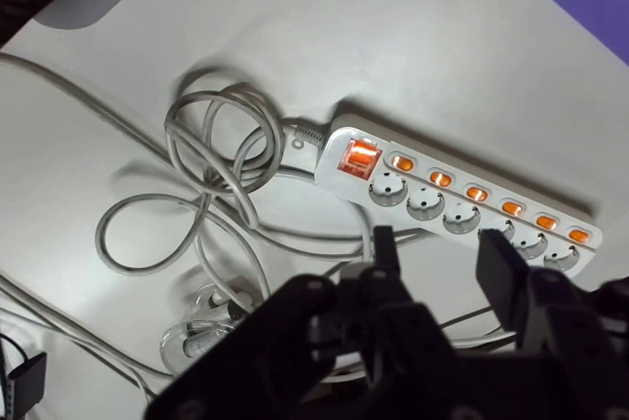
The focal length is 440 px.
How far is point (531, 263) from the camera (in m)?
0.486
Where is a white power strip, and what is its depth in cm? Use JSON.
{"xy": [379, 169], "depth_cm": 42.6}
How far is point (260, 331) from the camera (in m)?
0.099
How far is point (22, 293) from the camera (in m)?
0.560
